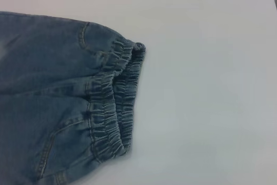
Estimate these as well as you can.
How about the waistband at pixel <115, 100>, does it exceed 15cm across? Reply YES or NO. NO
